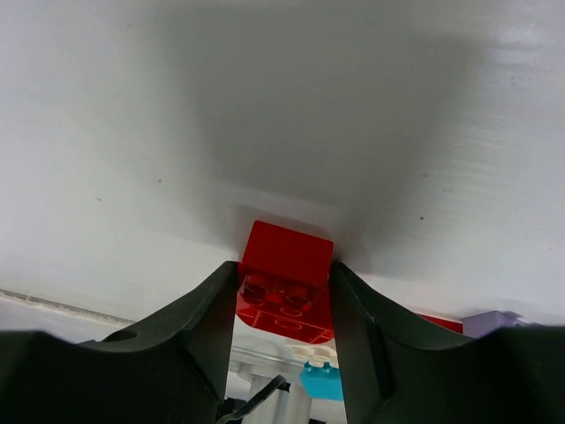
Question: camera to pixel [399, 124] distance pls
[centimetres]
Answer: 8.1 centimetres.

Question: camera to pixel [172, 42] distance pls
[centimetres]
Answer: 7.6 centimetres.

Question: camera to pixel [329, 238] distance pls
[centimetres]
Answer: 13.1 centimetres.

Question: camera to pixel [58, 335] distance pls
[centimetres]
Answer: 50.5 centimetres.

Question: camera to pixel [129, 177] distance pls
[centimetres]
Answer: 12.6 centimetres.

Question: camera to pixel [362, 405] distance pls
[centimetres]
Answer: 8.4 centimetres.

